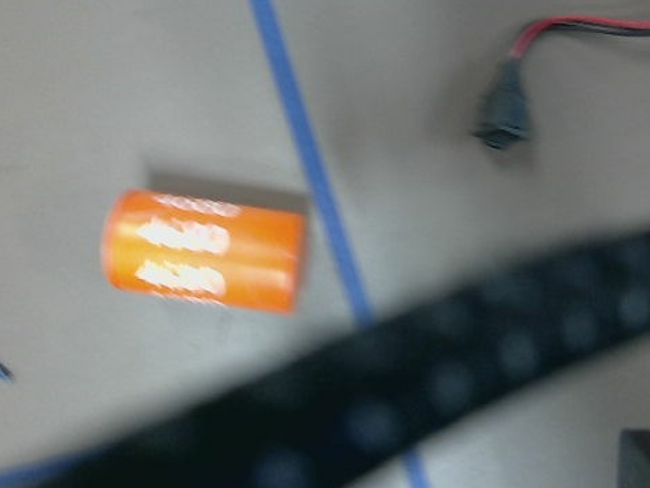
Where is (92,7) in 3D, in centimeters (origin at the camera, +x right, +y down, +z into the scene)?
(-10.8, -11.0, 30.0)

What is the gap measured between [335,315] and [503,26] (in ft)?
0.524

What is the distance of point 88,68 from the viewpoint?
1.007ft

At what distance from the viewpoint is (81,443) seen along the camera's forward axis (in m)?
0.352

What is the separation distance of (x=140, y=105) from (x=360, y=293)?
0.458 feet

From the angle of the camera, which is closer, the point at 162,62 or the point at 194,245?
the point at 194,245

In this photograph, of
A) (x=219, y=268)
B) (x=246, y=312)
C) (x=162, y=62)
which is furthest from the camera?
(x=246, y=312)

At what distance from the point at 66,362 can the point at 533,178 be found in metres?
0.254

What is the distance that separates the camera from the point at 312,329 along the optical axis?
1.067 ft

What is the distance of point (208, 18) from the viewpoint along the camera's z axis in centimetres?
29.6

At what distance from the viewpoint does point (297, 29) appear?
0.292 m

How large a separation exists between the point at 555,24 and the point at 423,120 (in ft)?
0.239

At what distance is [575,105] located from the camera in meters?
0.286

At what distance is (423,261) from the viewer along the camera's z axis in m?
0.310

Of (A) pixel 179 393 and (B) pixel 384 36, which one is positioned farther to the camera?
(A) pixel 179 393

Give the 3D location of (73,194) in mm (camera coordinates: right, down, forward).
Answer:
(-123, -25, 322)

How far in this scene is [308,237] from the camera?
1.033 feet

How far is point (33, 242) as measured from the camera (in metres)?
0.330

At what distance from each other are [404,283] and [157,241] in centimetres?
11.8

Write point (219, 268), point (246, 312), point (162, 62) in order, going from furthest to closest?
1. point (246, 312)
2. point (162, 62)
3. point (219, 268)

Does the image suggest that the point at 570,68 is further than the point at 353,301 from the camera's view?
No

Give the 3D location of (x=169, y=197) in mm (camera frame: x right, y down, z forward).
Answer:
(-69, -21, 291)

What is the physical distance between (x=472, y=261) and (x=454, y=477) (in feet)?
0.381
